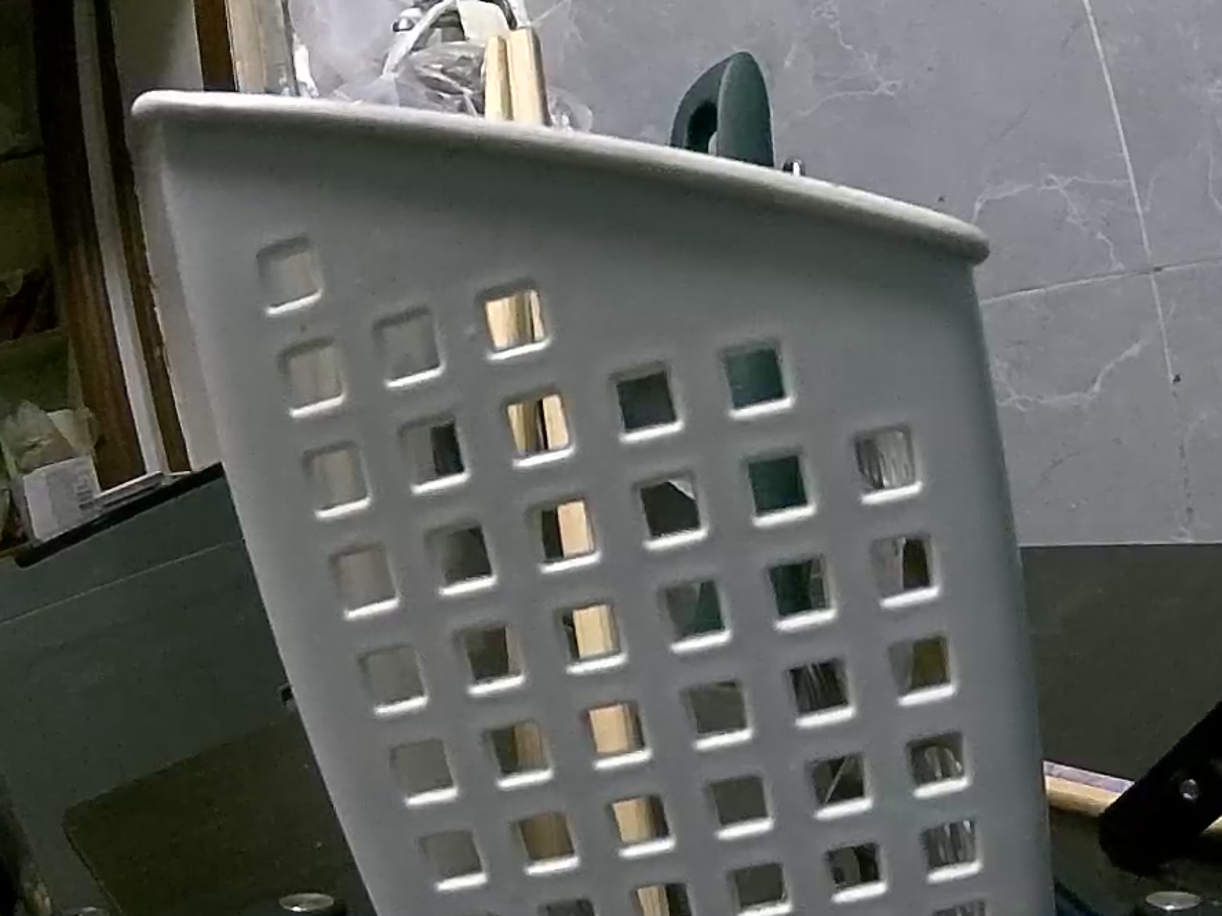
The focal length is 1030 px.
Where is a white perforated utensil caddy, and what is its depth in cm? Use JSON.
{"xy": [619, 467], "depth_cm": 8.6}
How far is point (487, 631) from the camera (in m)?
0.093
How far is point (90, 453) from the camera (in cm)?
162.8
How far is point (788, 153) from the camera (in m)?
0.588
